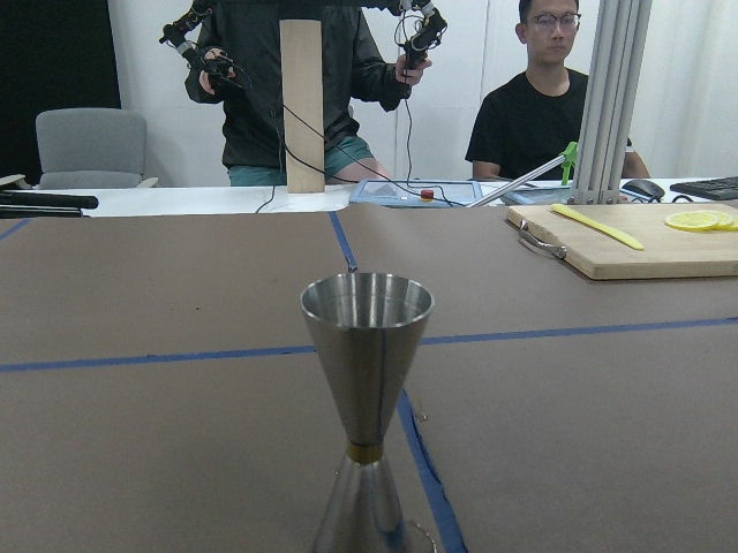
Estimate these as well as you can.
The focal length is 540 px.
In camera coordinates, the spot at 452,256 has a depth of 59.6 centimeters.
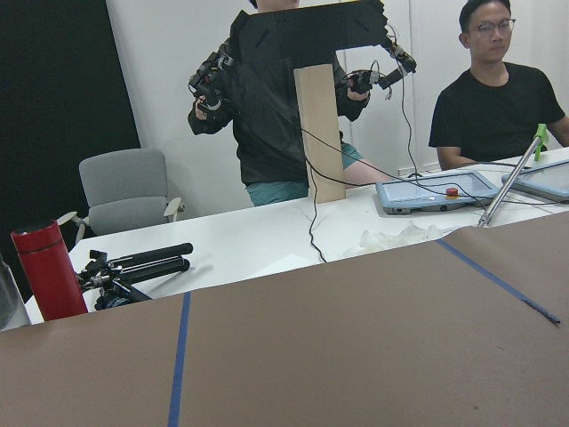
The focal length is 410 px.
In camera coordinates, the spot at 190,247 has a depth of 92.3 centimeters.
